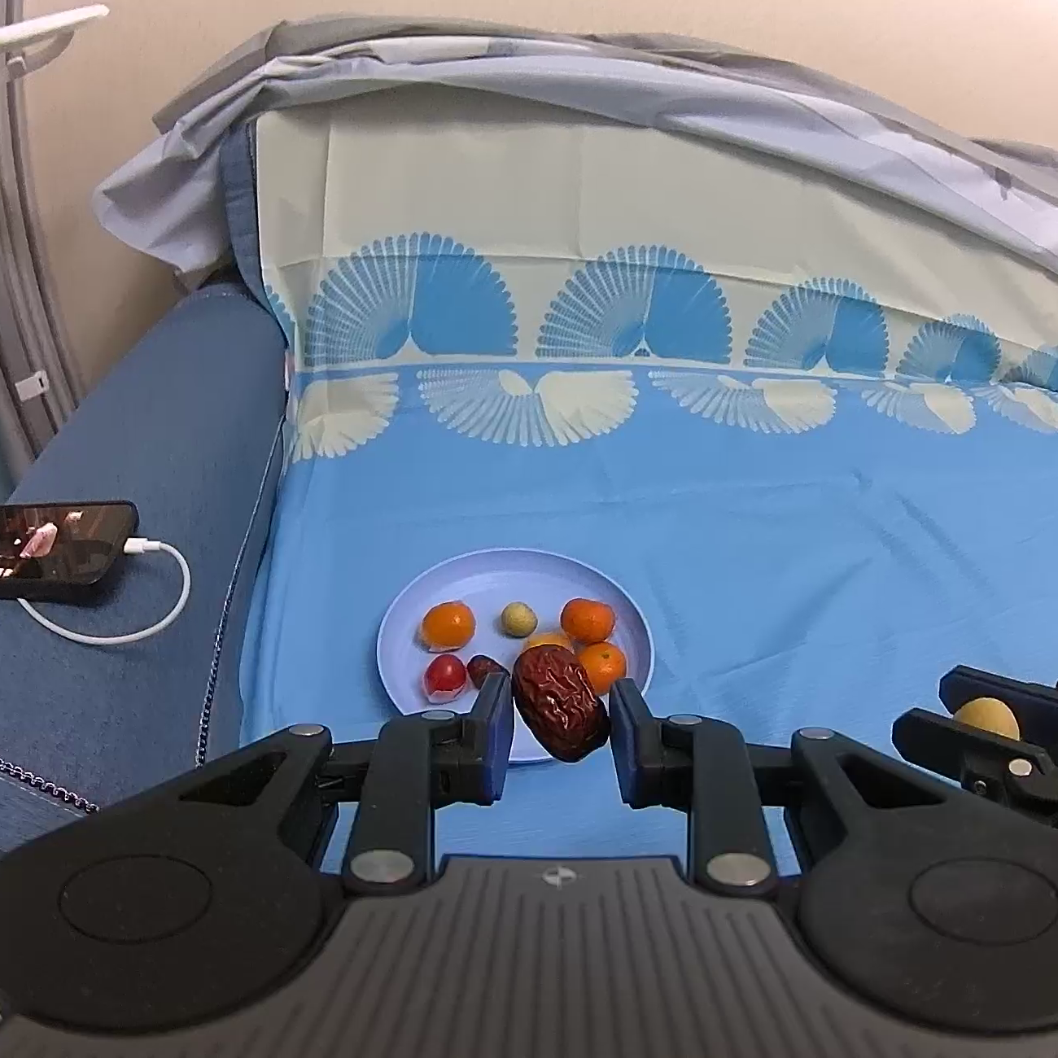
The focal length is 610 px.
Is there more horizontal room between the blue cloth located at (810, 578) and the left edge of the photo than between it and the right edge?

Yes

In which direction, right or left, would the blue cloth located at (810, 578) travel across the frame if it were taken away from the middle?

Right

